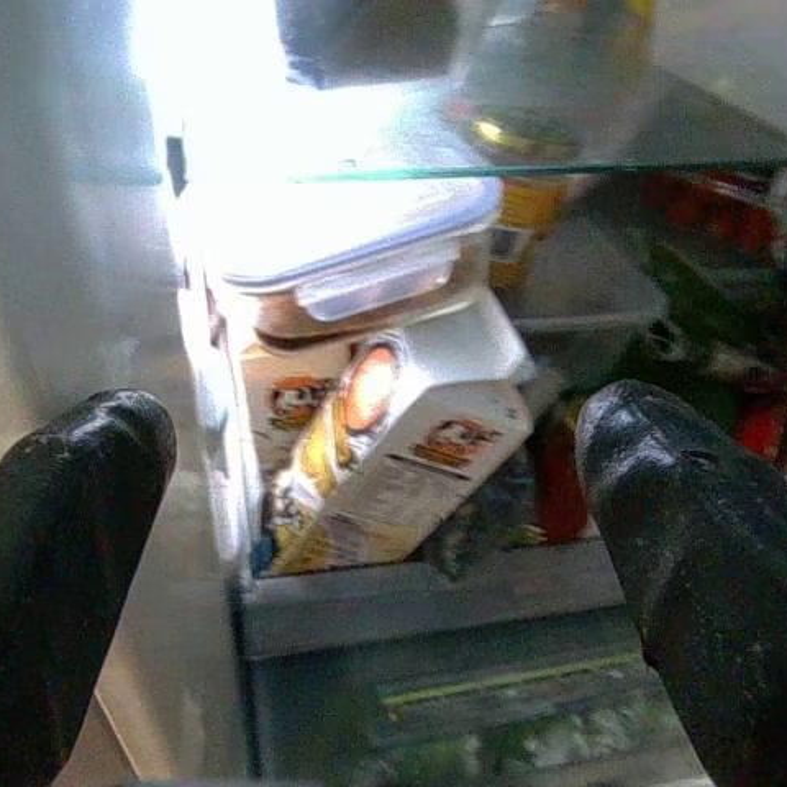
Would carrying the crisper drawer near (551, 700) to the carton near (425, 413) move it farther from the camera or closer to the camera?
closer
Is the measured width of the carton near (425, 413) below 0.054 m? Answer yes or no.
no
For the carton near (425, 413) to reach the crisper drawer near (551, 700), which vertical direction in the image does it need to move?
down
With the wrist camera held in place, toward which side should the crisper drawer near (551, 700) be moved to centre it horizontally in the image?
left
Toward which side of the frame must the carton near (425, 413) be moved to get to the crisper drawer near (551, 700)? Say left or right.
right
